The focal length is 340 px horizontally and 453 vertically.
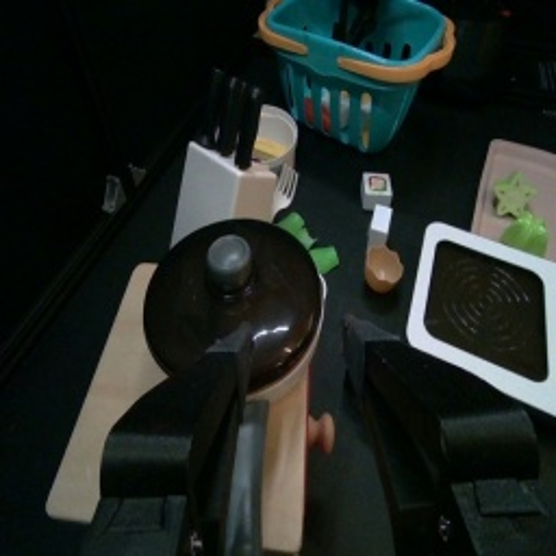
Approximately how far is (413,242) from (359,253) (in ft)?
0.25

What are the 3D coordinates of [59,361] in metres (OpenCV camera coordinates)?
(-0.253, 0.070, 0.389)

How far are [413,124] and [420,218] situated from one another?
181 millimetres

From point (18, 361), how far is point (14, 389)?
0.03 metres

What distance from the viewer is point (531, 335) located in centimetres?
34.7

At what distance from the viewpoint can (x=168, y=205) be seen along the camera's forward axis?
0.51 metres

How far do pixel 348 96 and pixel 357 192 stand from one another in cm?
10.5

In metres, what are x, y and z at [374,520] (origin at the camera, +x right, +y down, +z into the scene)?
(0.087, 0.164, 0.307)

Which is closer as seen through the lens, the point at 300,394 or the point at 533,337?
the point at 300,394

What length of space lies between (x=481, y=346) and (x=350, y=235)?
193 mm

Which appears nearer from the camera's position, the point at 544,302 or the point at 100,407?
the point at 100,407

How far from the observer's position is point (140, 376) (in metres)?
0.25

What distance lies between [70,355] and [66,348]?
0.034 feet

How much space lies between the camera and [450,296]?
14.63 inches

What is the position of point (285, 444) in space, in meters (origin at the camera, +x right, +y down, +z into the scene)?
(0.004, 0.076, 0.211)

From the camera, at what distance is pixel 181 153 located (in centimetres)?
57.8

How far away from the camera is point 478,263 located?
388 mm

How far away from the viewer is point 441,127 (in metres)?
0.59

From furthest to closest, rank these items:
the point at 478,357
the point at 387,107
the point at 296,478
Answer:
the point at 387,107
the point at 478,357
the point at 296,478

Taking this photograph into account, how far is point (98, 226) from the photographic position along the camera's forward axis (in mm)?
475

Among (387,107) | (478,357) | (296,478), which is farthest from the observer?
(387,107)

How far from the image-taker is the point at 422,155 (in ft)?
1.82
